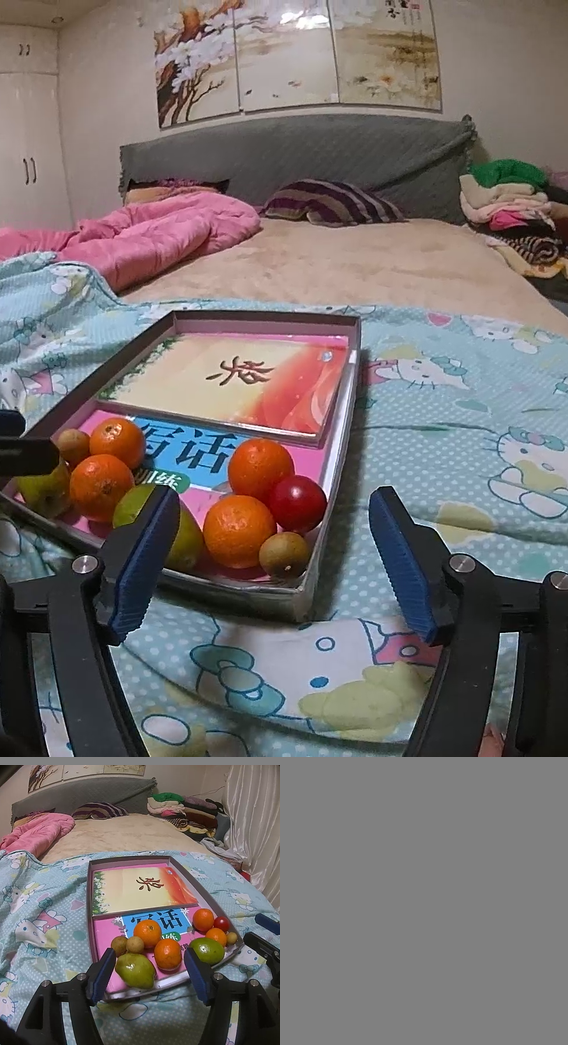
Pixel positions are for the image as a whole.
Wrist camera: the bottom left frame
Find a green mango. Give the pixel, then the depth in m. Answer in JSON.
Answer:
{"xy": [207, 949], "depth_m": 0.145}

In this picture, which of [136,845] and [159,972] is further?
[136,845]

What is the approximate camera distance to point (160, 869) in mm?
338

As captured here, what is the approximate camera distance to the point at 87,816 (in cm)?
109.1

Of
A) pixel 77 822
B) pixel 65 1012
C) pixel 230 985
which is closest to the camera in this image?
pixel 230 985

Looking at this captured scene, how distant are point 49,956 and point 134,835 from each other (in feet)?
2.068

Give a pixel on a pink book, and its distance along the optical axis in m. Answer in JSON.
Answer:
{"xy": [106, 931], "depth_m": 0.200}

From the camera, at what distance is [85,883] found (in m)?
0.288

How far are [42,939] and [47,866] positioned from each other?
0.940ft

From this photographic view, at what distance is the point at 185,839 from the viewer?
0.675 metres

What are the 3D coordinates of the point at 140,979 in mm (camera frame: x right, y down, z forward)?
(-1, 77, 123)

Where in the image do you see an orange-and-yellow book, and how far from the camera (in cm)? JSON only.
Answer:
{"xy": [144, 889], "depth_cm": 26.5}

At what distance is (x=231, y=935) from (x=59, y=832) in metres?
0.939

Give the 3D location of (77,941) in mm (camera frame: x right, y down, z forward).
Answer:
(-93, 52, 175)

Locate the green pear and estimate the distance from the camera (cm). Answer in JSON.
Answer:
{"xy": [135, 969], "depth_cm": 12.7}

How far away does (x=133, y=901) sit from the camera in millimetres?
238

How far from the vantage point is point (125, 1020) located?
4.25 inches

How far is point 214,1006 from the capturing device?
0.144ft

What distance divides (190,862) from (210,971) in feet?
1.348

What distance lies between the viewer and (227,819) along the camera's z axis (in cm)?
120.7

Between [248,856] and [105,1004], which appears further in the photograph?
[248,856]
